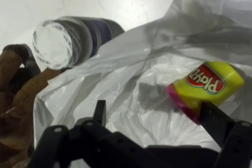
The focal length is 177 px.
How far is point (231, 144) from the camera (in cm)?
8.9
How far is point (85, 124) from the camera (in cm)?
11.3
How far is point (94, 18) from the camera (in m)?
0.196
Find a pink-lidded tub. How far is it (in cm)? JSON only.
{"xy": [228, 78], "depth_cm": 15.0}
